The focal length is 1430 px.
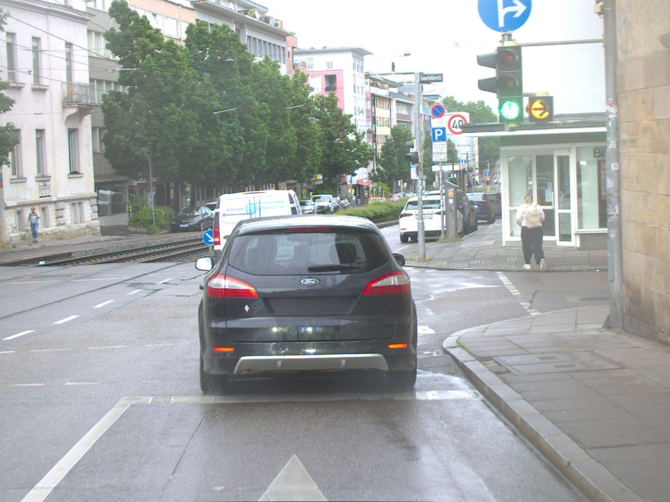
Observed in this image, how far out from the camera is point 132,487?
7.96m

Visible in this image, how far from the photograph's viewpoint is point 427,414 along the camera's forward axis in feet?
35.4

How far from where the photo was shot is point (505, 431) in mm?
10041

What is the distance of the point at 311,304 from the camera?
10830 millimetres

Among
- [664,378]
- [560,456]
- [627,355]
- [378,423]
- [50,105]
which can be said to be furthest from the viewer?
[50,105]

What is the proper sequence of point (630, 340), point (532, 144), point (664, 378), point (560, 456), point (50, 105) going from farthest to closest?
1. point (50, 105)
2. point (532, 144)
3. point (630, 340)
4. point (664, 378)
5. point (560, 456)

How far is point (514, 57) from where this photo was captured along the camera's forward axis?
108 ft

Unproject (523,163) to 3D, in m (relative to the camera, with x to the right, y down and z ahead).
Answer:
(4.51, -2.07, 34.42)

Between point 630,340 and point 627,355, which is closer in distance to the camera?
point 627,355

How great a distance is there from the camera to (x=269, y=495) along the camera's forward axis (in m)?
7.74

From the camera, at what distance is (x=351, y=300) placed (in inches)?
426

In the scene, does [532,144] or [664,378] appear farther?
[532,144]

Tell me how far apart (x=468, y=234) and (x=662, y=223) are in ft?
91.1

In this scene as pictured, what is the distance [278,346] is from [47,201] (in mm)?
57023

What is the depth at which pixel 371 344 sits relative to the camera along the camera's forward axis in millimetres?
10945

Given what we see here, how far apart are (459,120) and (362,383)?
29827mm

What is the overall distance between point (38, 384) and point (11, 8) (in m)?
52.4

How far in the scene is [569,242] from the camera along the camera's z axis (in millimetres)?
32100

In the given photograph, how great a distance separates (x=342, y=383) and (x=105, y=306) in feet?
47.4

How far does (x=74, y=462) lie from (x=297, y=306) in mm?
2556

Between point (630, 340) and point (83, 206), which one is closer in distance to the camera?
point (630, 340)

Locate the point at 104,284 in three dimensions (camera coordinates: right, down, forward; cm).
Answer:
(-499, 72, 3099)

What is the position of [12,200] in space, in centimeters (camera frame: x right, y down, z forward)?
(-1421, -221, 6298)
